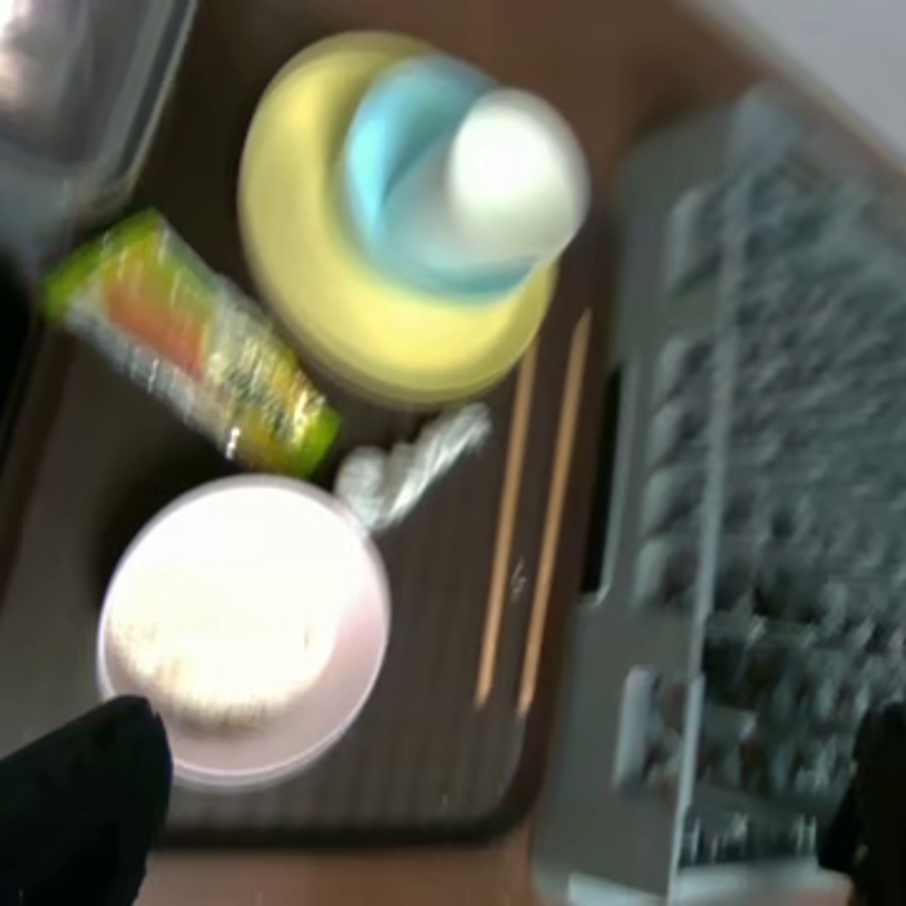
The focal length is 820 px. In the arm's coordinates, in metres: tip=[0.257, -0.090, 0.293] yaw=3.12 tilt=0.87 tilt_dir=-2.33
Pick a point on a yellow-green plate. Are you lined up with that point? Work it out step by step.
Yellow-green plate: pixel (419, 348)
Where the gripper would land if lowered vertically: (44, 620)
Offset right in the picture: about 0.165 m
Offset up in the picture: about 0.140 m
Picture right, in the arm's axes = (cos(yaw), sin(yaw)) = (cos(3.12), sin(3.12)) = (-1.000, 0.022)
Picture up, in the arm's axes = (-sin(yaw), cos(yaw)) = (-0.022, -1.000)
Move = offset right * picture right + offset up * picture up = 0.165 * (-1.000, 0.022) + 0.140 * (-0.022, -1.000) = (-0.168, -0.136) m
New position = tip + move = (0.257, -0.090) + (-0.168, -0.136) = (0.089, -0.226) m
Length of the move = sqrt((-0.168)^2 + (-0.136)^2) = 0.216 m
Lined up (within 0.02 m)? 0.216 >= 0.02, so no
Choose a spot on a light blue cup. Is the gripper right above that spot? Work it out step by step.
Light blue cup: pixel (413, 109)
Where the gripper would land if lowered vertically: (44, 620)
Offset right in the picture: about 0.139 m
Offset up in the picture: about 0.254 m
Picture right, in the arm's axes = (cos(yaw), sin(yaw)) = (cos(3.12), sin(3.12)) = (-1.000, 0.022)
Picture up, in the arm's axes = (-sin(yaw), cos(yaw)) = (-0.022, -1.000)
Move = offset right * picture right + offset up * picture up = 0.139 * (-1.000, 0.022) + 0.254 * (-0.022, -1.000) = (-0.145, -0.251) m
New position = tip + move = (0.257, -0.090) + (-0.145, -0.251) = (0.112, -0.341) m
Length of the move = sqrt((-0.145)^2 + (-0.251)^2) = 0.290 m
Lined up (within 0.02 m)? 0.290 >= 0.02, so no
